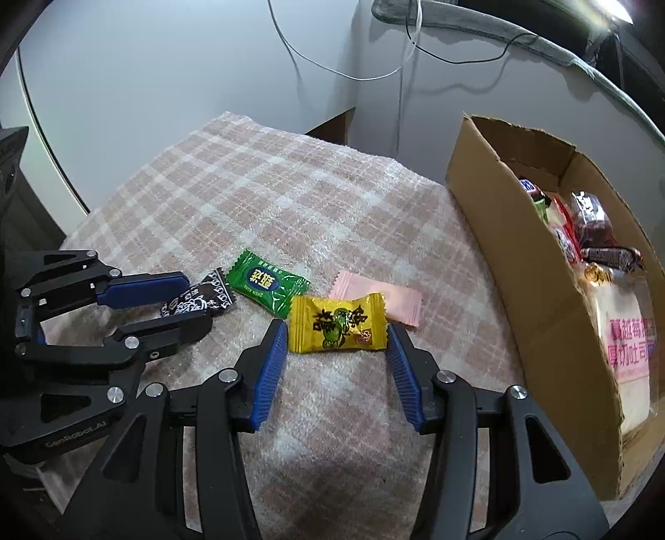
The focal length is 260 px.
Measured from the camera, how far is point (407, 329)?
0.411 feet

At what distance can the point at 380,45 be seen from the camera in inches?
16.49

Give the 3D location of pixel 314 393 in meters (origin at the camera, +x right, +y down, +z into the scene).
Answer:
(-0.009, 0.061, 0.108)

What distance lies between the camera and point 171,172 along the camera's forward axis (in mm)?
211

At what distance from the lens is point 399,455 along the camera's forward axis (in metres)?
0.090

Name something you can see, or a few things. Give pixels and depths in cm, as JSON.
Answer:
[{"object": "yellow candy", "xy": [337, 324], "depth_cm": 11.9}, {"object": "cardboard box", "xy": [520, 266], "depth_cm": 10.9}, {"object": "pink packet", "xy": [395, 301], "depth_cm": 13.0}]

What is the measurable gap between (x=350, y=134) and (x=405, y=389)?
0.712 meters

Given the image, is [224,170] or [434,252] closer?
[434,252]

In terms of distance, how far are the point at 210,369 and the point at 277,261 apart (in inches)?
2.91

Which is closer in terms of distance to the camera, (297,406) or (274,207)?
(297,406)

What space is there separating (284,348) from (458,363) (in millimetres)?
88

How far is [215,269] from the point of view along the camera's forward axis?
0.471ft

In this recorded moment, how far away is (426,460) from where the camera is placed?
8.7 centimetres

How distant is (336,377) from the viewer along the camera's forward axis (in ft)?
0.369

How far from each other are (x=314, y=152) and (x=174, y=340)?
18.5cm

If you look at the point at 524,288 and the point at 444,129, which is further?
the point at 444,129

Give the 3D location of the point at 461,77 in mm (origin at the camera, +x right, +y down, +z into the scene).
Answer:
(263, -385, 379)

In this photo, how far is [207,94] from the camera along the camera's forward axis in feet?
0.868
